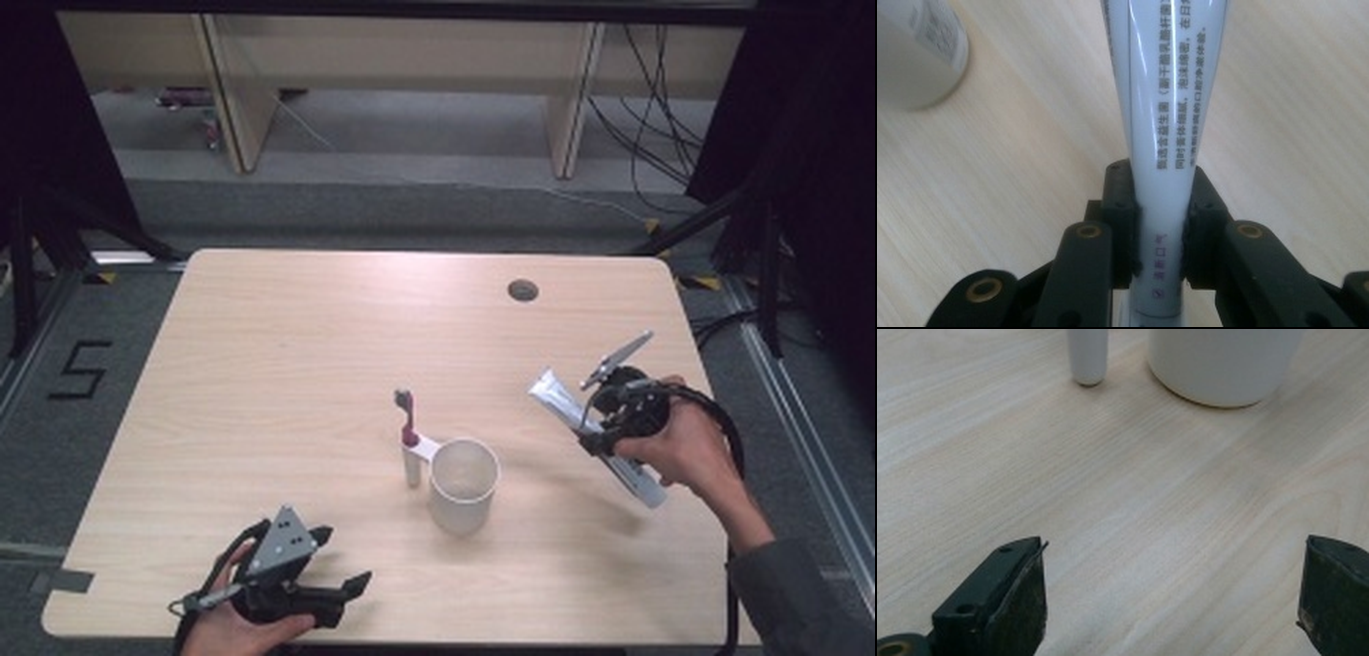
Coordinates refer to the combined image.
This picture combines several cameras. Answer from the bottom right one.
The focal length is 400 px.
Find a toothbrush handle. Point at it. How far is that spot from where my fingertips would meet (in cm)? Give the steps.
Where the fingertips would meet: at (1177, 559), depth ≈ 11.4 cm
Toothbrush handle: at (1087, 346), depth ≈ 17.1 cm
Forward = object depth - fingertip depth = 17.1 - 11.4 = 5.7 cm
Right of the fingertips ≈ -3.4 cm
Down from the fingertips ≈ -8.8 cm
Total distance = √(forward² + right² + down²) = √(5.7² + (-3.4)² + (-8.8)²) = 11.0 cm
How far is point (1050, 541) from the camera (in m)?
0.14
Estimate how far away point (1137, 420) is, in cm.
18.4
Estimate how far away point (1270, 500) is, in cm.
16.5
